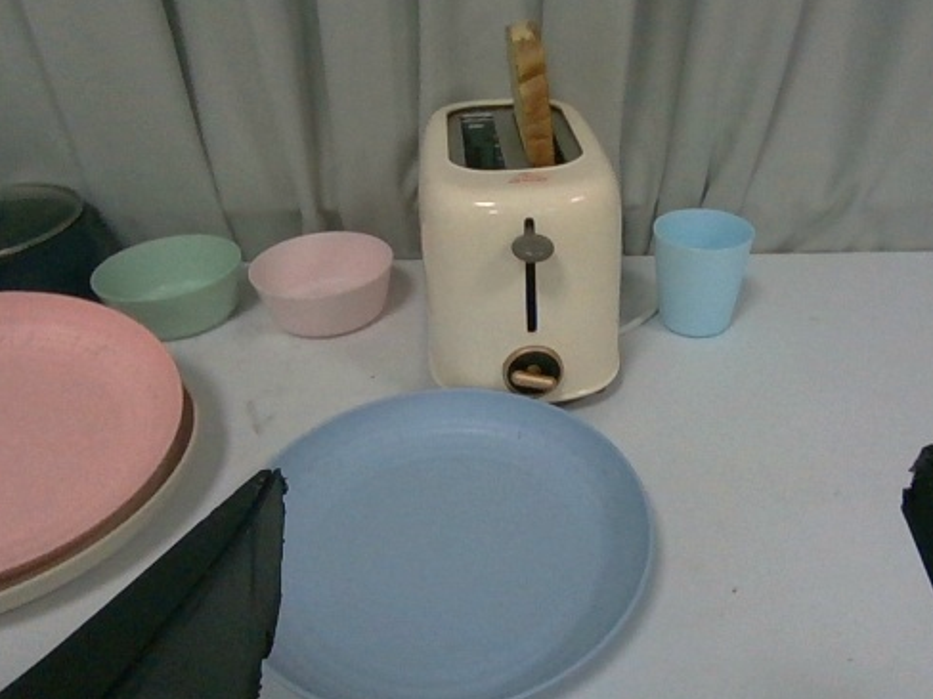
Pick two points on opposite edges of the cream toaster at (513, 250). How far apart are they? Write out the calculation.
Actual span ≈ 12.6 cm
Edges: (423, 250), (620, 250)
Apparent span = 620 - 423 = 197 px
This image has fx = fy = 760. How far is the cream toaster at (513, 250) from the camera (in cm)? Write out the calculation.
Depth = focal length · actual span / apparent span = 760 · 12.6 / 197 = 48.6 cm
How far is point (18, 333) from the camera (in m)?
0.546
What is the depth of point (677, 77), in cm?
62.8
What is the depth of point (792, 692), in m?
0.345
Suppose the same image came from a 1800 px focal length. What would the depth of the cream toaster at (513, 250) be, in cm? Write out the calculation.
Depth = focal length · actual span / apparent span = 1800 · 12.6 / 197 = 115.1 cm
